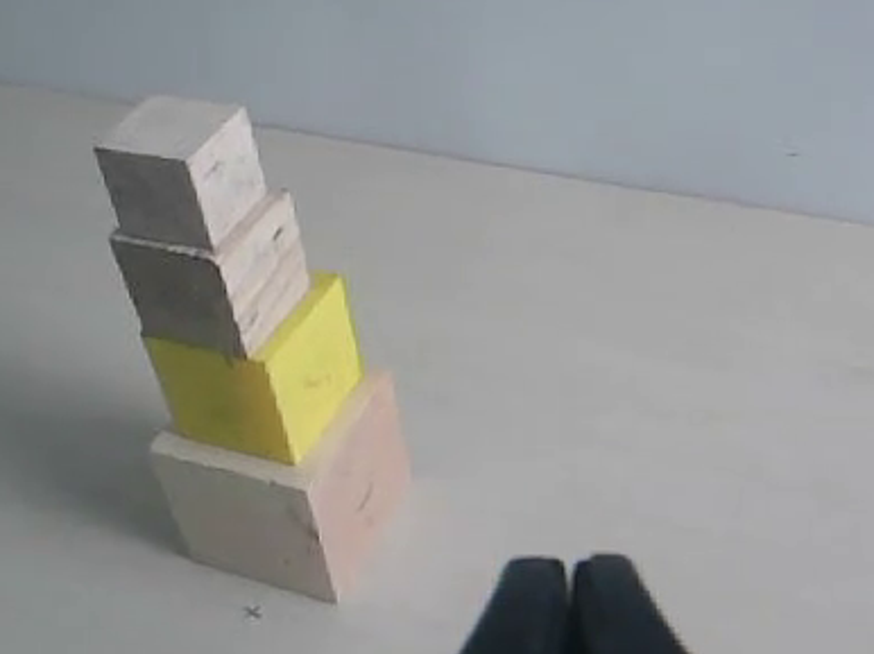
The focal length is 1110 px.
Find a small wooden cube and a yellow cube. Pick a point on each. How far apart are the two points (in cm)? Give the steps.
Small wooden cube: at (225, 299), depth ≈ 42.0 cm
Yellow cube: at (266, 406), depth ≈ 45.6 cm
Difference in the image plane ≈ 4.3 cm
Depth difference = 45.6 - 42.0 = 3.6 cm
Straight-line distance = √(difference in the image plane² + depth difference²) = √(4.3² + 3.6²) = 5.6 cm
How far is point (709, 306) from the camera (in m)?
0.66
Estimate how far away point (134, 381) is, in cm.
63.9
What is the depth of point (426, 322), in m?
0.67
